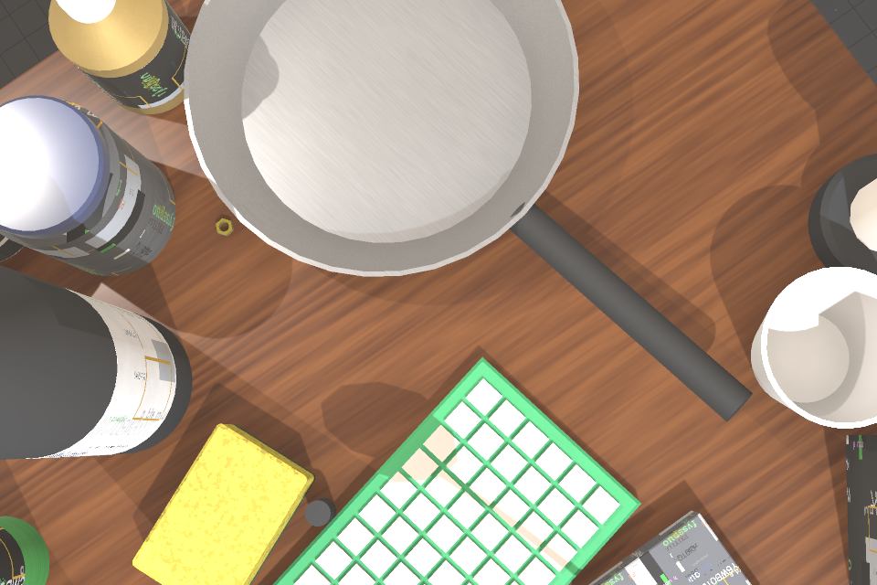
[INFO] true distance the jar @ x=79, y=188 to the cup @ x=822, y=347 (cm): 44.6
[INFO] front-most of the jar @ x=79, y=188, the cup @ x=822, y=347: jar
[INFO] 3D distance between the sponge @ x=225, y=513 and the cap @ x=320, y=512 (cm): 5.6
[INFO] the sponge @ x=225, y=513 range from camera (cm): 70.1
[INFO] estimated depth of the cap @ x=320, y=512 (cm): 71.1
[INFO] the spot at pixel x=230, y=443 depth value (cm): 70.6
